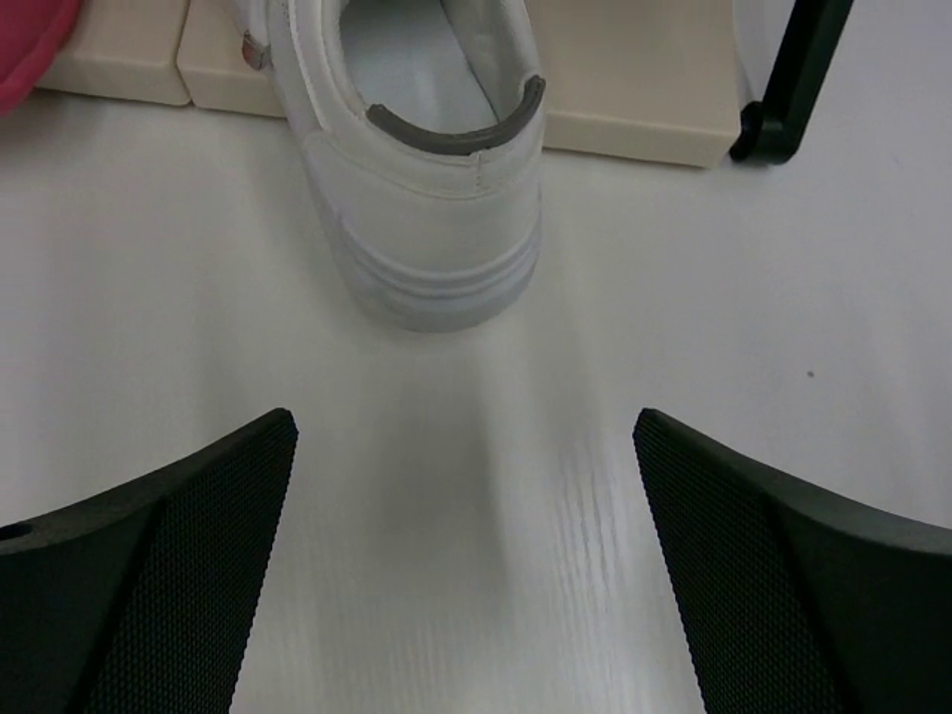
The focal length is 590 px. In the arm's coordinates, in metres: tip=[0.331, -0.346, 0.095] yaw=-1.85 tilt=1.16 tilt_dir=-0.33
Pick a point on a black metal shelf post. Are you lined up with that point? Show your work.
Black metal shelf post: pixel (775, 122)
Spot straight below the gripper: (442, 463)
Offset right in the picture ≈ 0.138 m
Offset up in the picture ≈ 0.139 m
Picture right, in the arm's axes = (cos(yaw), sin(yaw)) = (cos(-1.85), sin(-1.85)) = (-0.276, -0.961)
Picture up, in the arm's axes = (-sin(yaw), cos(yaw)) = (0.961, -0.276)
Move = offset right * picture right + offset up * picture up = 0.138 * (-0.276, -0.961) + 0.139 * (0.961, -0.276) = (0.095, -0.171) m
Target = tip + move = (0.331, -0.346) + (0.095, -0.171) = (0.426, -0.517) m
Length of the move = sqrt(0.095^2 + (-0.171)^2) = 0.196 m
Lined up (within 0.02 m)? 0.196 >= 0.02, so no
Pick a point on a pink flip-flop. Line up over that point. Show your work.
Pink flip-flop: pixel (34, 26)
Spot straight below the gripper: (442, 463)
Offset right in the picture ≈ -0.144 m
Offset up in the picture ≈ 0.142 m
Picture right, in the arm's axes = (cos(yaw), sin(yaw)) = (cos(-1.85), sin(-1.85)) = (-0.276, -0.961)
Picture up, in the arm's axes = (-sin(yaw), cos(yaw)) = (0.961, -0.276)
Move = offset right * picture right + offset up * picture up = -0.144 * (-0.276, -0.961) + 0.142 * (0.961, -0.276) = (0.176, 0.099) m
Target = tip + move = (0.331, -0.346) + (0.176, 0.099) = (0.507, -0.247) m
Length of the move = sqrt(0.176^2 + 0.099^2) = 0.202 m
Lined up to begin with (within 0.02 m)? 0.202 >= 0.02, so no
